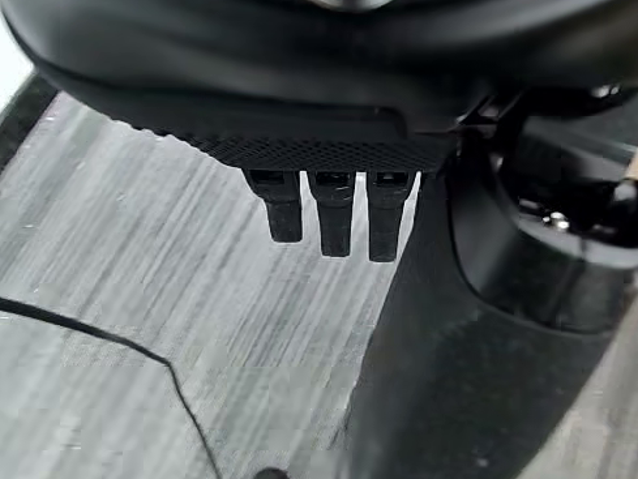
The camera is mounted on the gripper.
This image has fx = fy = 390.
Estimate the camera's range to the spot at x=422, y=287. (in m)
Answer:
0.066 m
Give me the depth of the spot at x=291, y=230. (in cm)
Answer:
16.6 cm
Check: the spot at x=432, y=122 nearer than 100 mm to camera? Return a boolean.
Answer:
true
